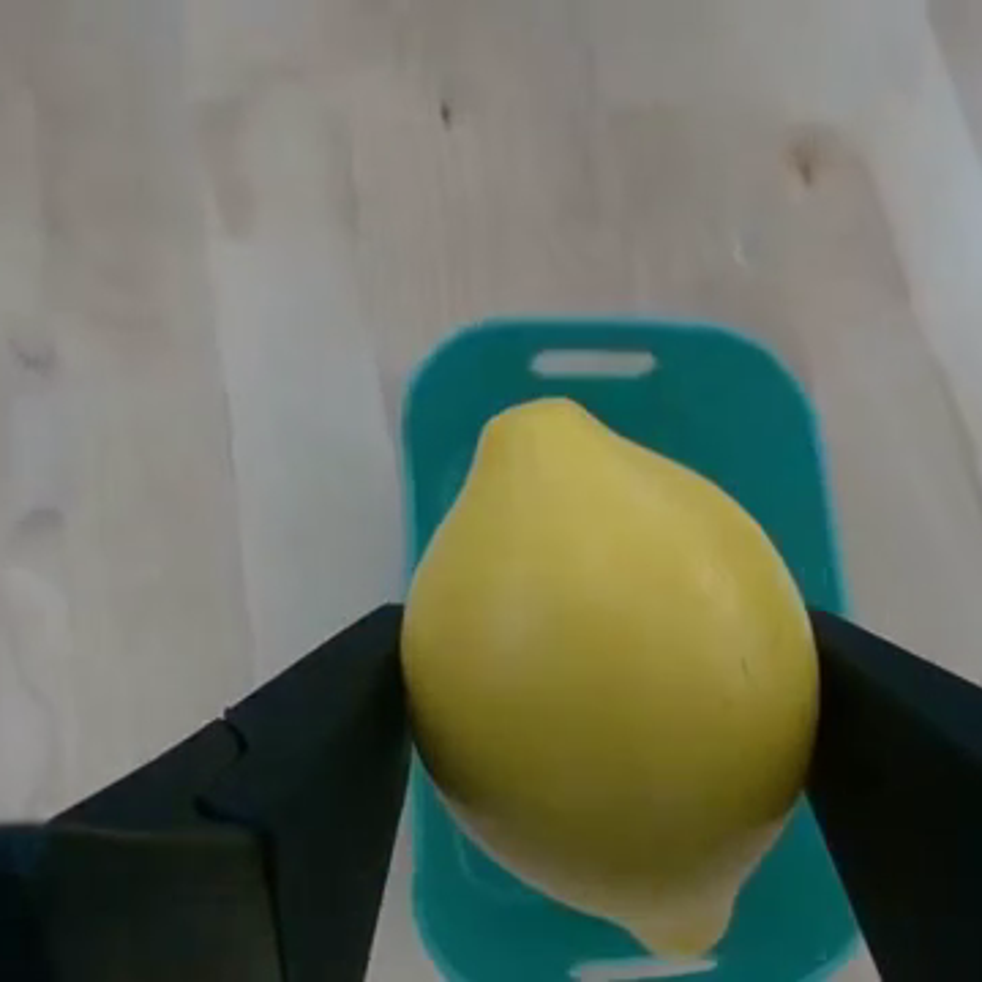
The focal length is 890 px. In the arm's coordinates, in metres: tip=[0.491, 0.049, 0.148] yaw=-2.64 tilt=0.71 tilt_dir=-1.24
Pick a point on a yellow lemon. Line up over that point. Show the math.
Yellow lemon: at (609, 656)
Spot straight below the gripper: (609, 653)
Gap right in the image ≈ -0.008 m
Gap up in the image ≈ -0.006 m
Image right, in the arm's axes = (cos(yaw), sin(yaw)) = (cos(-2.64), sin(-2.64)) = (-0.877, -0.481)
Image up, in the arm's axes = (-sin(yaw), cos(yaw)) = (0.481, -0.877)
Move = gap right · image right + gap up · image up = -0.008 · (-0.877, -0.481) + (-0.006) · (0.481, -0.877) = (0.004, 0.009) m
Goal = tip + move = (0.491, 0.049) + (0.004, 0.009) = (0.495, 0.058) m
Distance to move = √(0.004² + 0.009²) = 0.010 m
Lined up before moving (within 0.02 m)? 0.010 < 0.02, so yes
